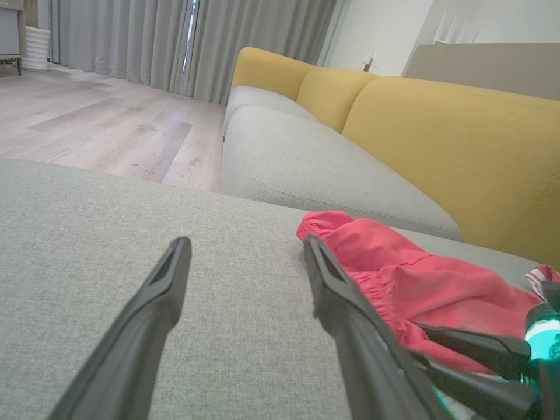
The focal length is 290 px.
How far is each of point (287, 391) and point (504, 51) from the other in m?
1.524

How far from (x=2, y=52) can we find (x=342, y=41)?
2.764 meters

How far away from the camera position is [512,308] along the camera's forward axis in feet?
0.846

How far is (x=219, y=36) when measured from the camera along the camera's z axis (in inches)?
121.79

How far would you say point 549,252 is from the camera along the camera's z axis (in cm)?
72.4

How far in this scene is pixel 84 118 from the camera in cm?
158.8

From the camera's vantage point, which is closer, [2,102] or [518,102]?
[518,102]

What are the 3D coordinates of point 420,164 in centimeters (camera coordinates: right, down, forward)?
(46.3, -14.9, 101.0)

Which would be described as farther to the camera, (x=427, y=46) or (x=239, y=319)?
(x=427, y=46)

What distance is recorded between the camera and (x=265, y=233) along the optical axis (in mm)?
327

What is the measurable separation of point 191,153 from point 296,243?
4.727 ft

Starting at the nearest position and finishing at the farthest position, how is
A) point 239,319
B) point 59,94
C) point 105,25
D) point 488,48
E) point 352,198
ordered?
point 239,319 < point 352,198 < point 488,48 < point 59,94 < point 105,25

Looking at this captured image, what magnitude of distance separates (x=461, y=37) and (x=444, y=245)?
1770 millimetres

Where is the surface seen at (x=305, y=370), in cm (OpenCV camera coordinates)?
(1.7, 10.6, 18.4)

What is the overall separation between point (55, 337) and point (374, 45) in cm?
251.7

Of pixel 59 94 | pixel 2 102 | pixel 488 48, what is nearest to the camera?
pixel 488 48

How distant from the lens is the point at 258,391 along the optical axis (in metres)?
0.162

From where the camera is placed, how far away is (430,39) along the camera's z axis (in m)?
1.717

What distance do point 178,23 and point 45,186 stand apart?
11.206ft

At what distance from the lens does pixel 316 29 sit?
3.251 metres

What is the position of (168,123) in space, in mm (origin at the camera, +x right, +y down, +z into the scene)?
(-805, -624, 2010)

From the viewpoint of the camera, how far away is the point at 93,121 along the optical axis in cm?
160.1

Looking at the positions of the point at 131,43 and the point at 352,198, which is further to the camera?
the point at 131,43
